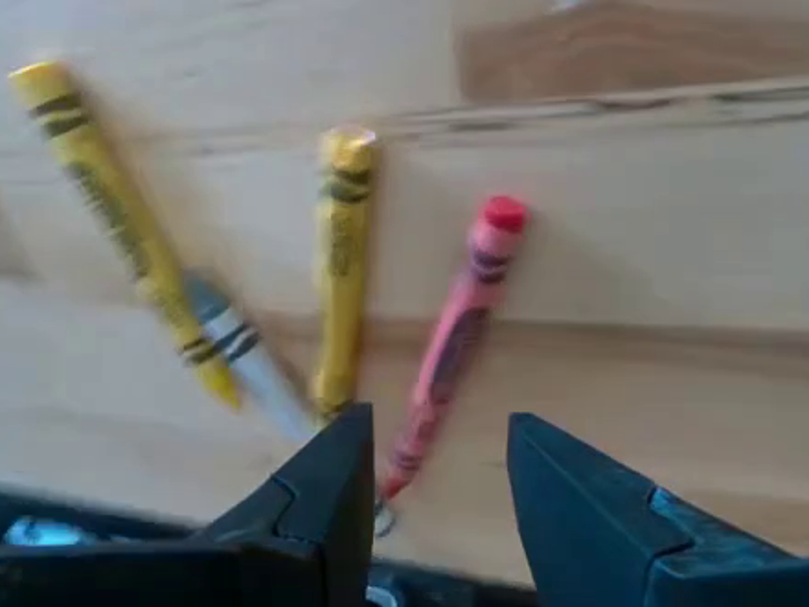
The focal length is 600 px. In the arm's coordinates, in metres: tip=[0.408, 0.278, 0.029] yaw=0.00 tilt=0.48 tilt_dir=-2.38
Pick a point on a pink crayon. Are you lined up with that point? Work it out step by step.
Pink crayon: at (493, 238)
Spot straight below the gripper: (495, 341)
Offset right in the image ≈ -0.003 m
Offset up in the image ≈ 0.026 m
Image right, in the arm's axes = (cos(yaw), sin(yaw)) = (cos(0.00), sin(0.00)) = (1.000, 0.000)
Image up, in the arm's axes = (-sin(yaw), cos(yaw)) = (0.000, 1.000)
Move = offset right × image right + offset up × image up = -0.003 × (1.000, 0.000) + 0.026 × (0.000, 1.000) = (-0.003, 0.026) m
Target = tip + move = (0.408, 0.278) + (-0.003, 0.026) = (0.405, 0.304) m
Length of the move = √((-0.003)² + 0.026²) = 0.026 m
Lined up (within 0.02 m)? 0.026 ≥ 0.02, so no
